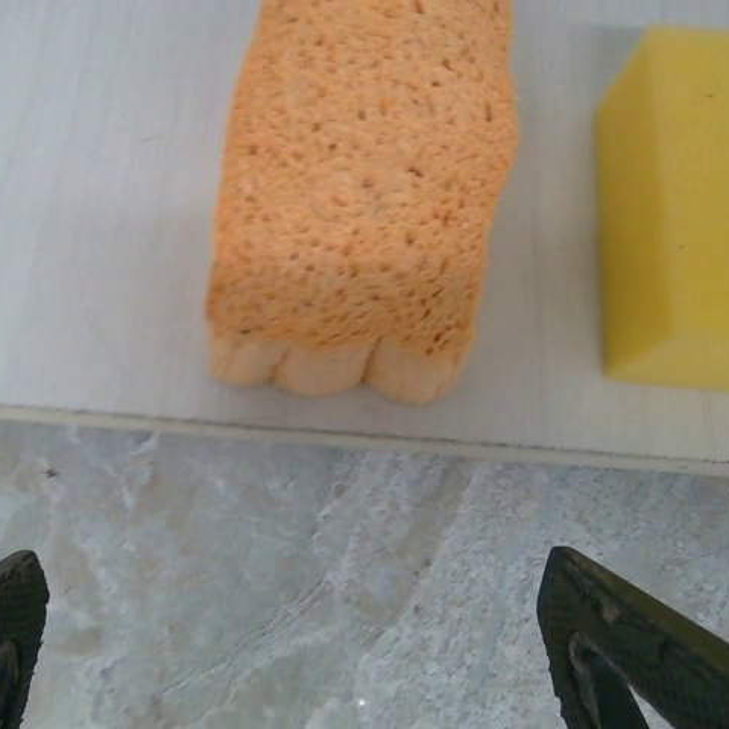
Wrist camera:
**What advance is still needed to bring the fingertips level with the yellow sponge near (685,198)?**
around 67 mm

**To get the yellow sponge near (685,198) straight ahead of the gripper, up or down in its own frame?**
up

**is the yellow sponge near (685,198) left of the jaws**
nope

